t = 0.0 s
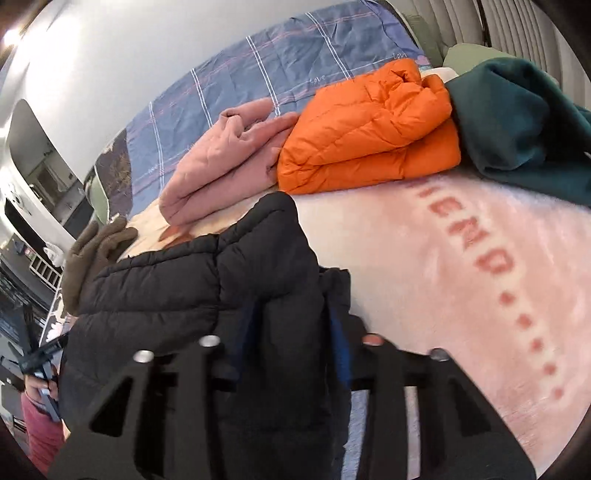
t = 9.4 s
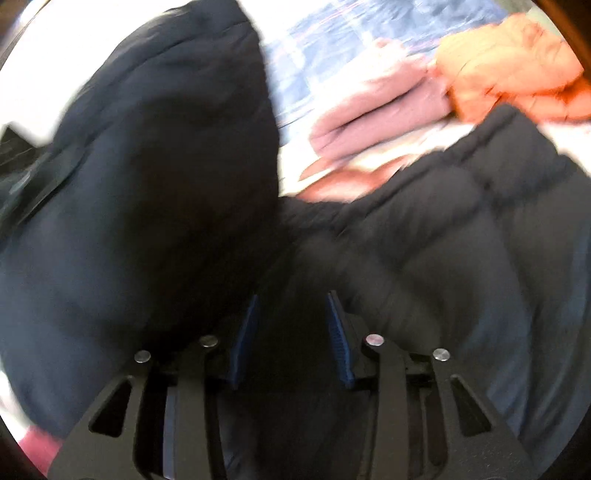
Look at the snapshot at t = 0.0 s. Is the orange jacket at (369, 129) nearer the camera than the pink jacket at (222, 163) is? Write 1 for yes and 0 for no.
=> 1
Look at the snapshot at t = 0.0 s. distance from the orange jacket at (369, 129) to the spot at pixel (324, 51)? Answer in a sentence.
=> I get 0.82 metres.
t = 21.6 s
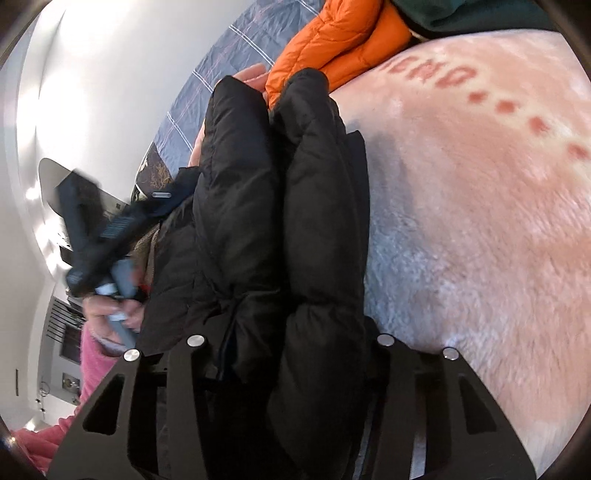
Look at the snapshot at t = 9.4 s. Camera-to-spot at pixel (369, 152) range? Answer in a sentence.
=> The camera is 0.30 metres from the spot at pixel (369, 152).
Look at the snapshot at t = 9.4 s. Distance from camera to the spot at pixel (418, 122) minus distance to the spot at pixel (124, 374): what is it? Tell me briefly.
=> Something like 0.19 metres.
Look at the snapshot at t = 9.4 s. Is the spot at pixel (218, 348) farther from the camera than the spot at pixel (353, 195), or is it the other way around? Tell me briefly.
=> Probably the spot at pixel (353, 195).
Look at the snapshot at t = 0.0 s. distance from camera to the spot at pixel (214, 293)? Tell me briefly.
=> Approximately 0.11 metres.
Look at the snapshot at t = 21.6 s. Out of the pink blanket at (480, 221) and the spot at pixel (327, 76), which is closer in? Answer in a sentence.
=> That's the pink blanket at (480, 221).
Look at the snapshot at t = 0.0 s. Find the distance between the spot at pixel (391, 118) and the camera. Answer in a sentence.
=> The depth is 0.19 metres.
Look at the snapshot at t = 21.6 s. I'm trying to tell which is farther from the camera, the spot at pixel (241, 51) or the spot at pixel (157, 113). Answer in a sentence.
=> The spot at pixel (157, 113), it's more distant.
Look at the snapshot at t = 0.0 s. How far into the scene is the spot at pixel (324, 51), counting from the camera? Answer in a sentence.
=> Its depth is about 0.69 metres.
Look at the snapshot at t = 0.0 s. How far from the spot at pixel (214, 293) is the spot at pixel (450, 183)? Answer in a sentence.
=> It's about 0.24 metres.
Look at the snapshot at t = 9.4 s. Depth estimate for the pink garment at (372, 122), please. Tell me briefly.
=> Maybe 0.27 metres.
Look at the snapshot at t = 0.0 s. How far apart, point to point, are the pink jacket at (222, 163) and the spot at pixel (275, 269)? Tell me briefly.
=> Approximately 0.24 metres.
